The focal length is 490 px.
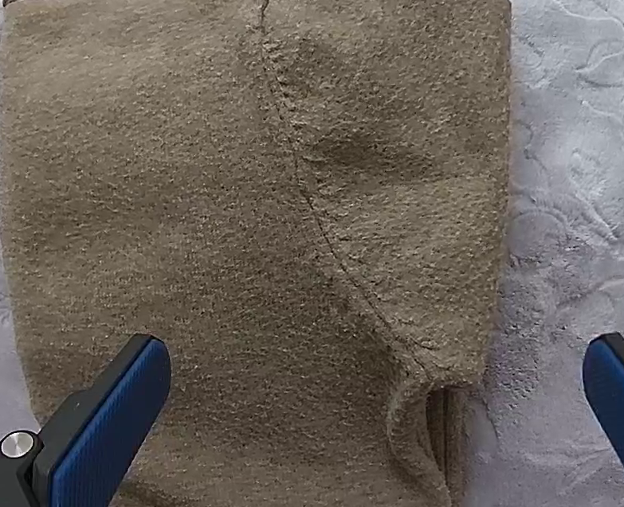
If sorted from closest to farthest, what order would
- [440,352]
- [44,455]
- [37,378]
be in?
[44,455]
[440,352]
[37,378]

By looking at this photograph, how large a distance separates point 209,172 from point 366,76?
0.070m

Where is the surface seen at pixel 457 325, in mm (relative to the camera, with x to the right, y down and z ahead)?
(48, 25, 161)

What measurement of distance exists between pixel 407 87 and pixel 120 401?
0.145 metres

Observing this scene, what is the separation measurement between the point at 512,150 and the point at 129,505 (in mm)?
235

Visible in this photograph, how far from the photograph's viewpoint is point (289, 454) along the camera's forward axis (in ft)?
0.616

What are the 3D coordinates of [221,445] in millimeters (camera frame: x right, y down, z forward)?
(-39, 79, 191)

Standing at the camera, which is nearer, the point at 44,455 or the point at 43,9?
the point at 44,455

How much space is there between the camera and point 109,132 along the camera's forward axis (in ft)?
0.634

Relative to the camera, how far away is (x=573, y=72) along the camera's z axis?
174 mm

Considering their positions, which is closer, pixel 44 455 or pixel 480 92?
pixel 44 455

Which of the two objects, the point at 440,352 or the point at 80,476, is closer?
the point at 80,476

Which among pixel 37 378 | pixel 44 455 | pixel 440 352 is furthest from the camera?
pixel 37 378

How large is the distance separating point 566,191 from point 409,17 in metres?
0.096

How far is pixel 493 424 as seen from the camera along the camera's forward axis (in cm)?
19.2

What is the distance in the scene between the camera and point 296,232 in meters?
0.179

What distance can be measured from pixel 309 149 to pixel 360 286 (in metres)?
0.053

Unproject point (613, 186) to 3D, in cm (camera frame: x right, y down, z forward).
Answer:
(12.2, -2.5, 17.3)

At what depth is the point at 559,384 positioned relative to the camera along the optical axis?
180mm

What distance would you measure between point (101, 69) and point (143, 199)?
2.67 inches

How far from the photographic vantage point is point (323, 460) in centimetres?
18.6

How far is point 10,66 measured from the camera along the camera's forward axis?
203 mm

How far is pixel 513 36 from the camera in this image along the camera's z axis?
17.8 centimetres
